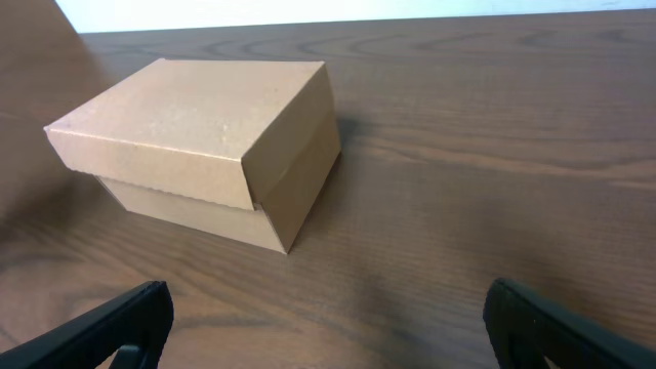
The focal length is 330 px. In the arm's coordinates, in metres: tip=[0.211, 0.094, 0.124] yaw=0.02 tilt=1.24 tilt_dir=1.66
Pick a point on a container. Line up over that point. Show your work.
Container: pixel (195, 133)
Going straight down, the gripper lands: below the picture
Offset right in the picture ≈ -0.094 m
Offset up in the picture ≈ 0.139 m
Picture right, in the arm's axes = (cos(yaw), sin(yaw)) = (cos(0.02), sin(0.02)) = (1.000, 0.020)
Picture up, in the arm's axes = (-sin(yaw), cos(yaw)) = (-0.020, 1.000)
Move = offset right × picture right + offset up × picture up = -0.094 × (1.000, 0.020) + 0.139 × (-0.020, 1.000) = (-0.097, 0.137) m
Goal = tip + move = (0.211, 0.094) + (-0.097, 0.137) = (0.114, 0.231) m
Length of the move = √((-0.097)² + 0.137²) = 0.168 m
Already lined up (within 0.02 m)? 0.168 ≥ 0.02, so no
